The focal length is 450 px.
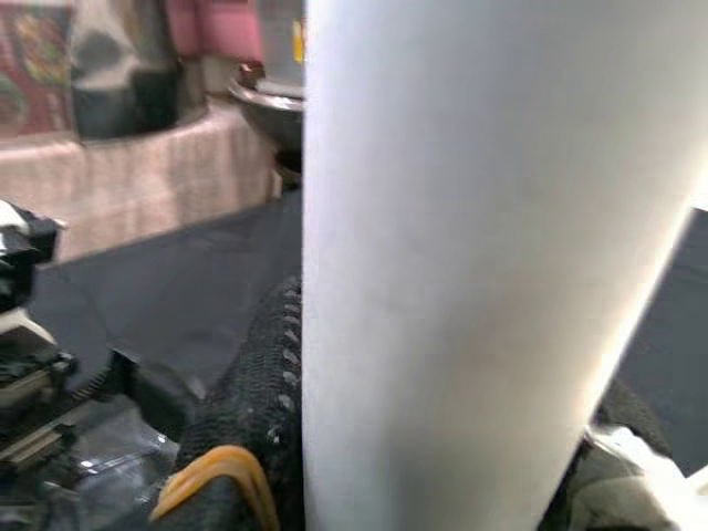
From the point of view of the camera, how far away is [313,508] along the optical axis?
63mm

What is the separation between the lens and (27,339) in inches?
7.84

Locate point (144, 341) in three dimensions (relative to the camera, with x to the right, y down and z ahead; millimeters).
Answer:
(-169, 64, 360)

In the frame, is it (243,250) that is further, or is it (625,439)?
(243,250)

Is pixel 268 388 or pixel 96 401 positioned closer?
pixel 268 388

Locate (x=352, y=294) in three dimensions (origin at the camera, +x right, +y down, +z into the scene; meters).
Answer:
(0.000, 0.004, 0.055)

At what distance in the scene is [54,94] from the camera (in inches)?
22.57

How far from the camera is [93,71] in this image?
0.587m

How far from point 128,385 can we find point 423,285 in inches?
8.35

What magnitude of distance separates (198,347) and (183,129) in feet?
1.484

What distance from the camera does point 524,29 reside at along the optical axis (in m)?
0.037

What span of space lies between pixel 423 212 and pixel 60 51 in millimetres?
685

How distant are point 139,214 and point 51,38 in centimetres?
24.5

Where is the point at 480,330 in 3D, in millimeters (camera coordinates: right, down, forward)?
(14, 8, 50)

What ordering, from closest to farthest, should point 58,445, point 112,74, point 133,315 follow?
point 58,445
point 133,315
point 112,74

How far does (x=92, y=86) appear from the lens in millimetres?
591

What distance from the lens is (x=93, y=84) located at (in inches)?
23.28

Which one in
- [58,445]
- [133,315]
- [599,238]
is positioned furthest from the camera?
[133,315]

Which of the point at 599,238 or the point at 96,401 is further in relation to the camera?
the point at 96,401

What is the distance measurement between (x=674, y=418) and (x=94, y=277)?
50.0 cm

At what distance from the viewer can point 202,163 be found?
28.04 inches

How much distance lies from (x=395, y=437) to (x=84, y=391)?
0.212 m

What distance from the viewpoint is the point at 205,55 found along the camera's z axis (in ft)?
2.484
